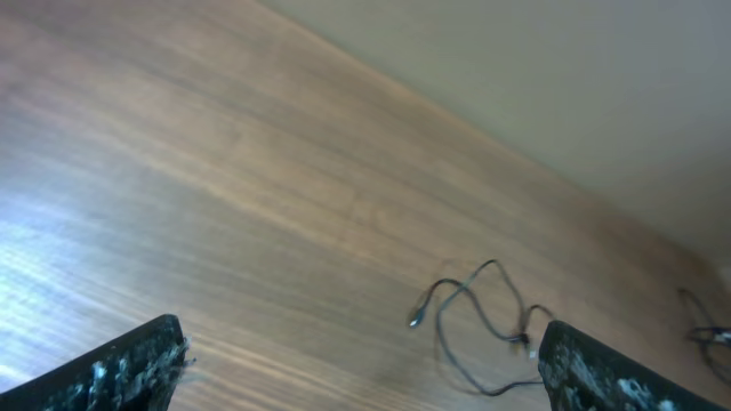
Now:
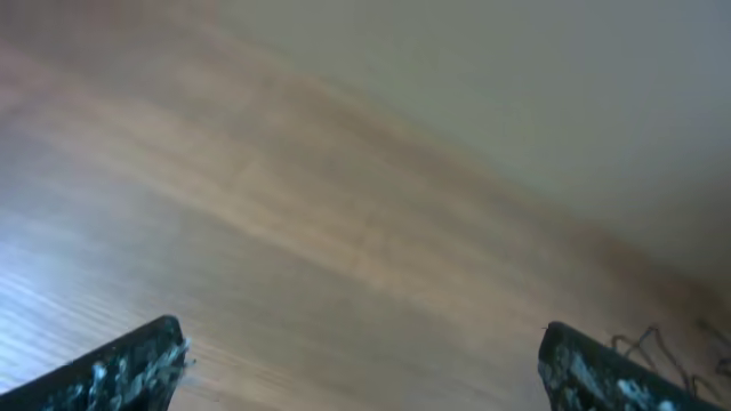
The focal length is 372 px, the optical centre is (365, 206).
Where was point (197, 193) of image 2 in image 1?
[189, 167]
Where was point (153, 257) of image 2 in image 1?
[148, 233]
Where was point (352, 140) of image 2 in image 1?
[348, 105]
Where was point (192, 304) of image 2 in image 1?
[185, 277]
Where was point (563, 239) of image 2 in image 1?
[558, 207]
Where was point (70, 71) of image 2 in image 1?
[57, 36]
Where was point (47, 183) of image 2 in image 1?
[44, 160]
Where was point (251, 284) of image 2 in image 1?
[241, 258]
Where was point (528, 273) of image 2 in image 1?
[515, 243]
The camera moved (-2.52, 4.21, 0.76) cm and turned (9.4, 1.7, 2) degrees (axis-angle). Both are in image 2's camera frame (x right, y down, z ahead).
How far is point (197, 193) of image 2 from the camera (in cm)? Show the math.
In image 1: (189, 167)
Lens distortion: small
With the camera's turn undone = (189, 167) rotated by (-9.4, -1.7, -2) degrees = (176, 235)
Parallax in y = 235 - 193 = 42 px
Pixels from centre = 235 - 206 = 29 px
Depth = (focal length × move down - pixels from centre × move ahead) / parallax = (372 × 4.21 - 29 × 0.76) / 42 = (1566.12 - 22.04) / 42 = 1544.08 / 42 = 36.8 cm
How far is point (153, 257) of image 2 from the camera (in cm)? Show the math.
In image 1: (148, 233)
Lens distortion: small
With the camera's turn undone = (148, 233) rotated by (-9.4, -1.7, -2) degrees = (129, 305)
Parallax in y = 305 - 257 = 48 px
Pixels from centre = 305 - 206 = 99 px
Depth = (focal length × move down - pixels from centre × move ahead) / parallax = (372 × 4.21 - 99 × 0.76) / 48 = (1566.12 - 75.24) / 48 = 1490.88 / 48 = 31.1 cm
